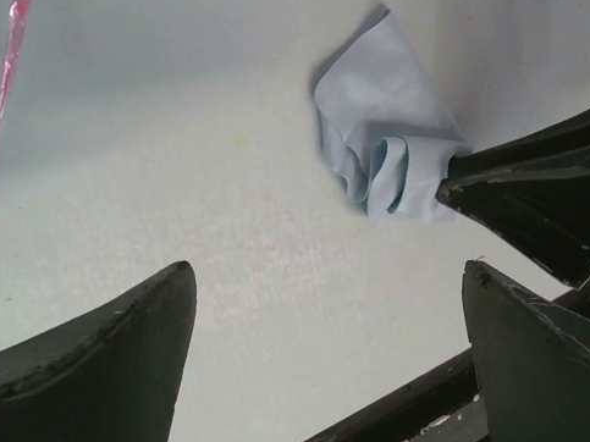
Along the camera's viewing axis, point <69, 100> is 7.3 inches out.
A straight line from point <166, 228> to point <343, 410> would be 5.9 inches long.
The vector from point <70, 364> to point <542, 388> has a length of 3.1 inches.
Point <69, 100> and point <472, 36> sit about 7.7 inches from each other.
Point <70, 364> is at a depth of 3.3 inches.
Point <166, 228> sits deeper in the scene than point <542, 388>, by 4.9 inches.
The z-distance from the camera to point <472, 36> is 10.5 inches.
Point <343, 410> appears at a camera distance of 11.5 inches.
